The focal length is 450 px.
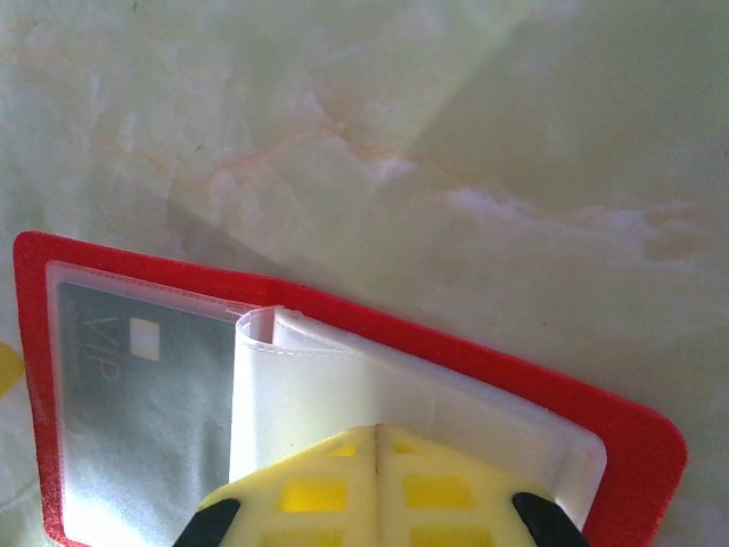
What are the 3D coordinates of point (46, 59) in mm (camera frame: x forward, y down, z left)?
(143, -70, 105)

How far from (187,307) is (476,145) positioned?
0.254 feet

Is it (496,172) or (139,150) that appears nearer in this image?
(496,172)

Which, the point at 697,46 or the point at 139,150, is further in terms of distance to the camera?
the point at 139,150

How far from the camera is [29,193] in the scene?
163 mm

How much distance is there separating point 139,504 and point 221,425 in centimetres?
4.5

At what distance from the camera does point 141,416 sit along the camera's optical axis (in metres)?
0.122

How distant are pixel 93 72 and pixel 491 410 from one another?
0.146 m

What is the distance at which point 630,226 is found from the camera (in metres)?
0.073

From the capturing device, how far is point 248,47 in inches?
4.09

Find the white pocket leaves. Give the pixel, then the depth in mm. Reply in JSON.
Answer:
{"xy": [342, 382], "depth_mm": 96}

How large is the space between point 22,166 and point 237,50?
113 mm

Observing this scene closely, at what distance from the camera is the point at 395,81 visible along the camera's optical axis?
0.088 meters

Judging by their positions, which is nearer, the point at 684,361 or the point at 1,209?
the point at 684,361

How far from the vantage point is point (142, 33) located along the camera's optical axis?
120 mm

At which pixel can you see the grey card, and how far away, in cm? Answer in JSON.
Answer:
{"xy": [136, 388], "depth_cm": 12.0}

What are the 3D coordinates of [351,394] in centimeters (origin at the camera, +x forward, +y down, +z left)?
(9.6, 2.6, 0.4)

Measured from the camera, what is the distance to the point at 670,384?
0.243 feet

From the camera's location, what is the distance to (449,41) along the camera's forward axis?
8.2 cm
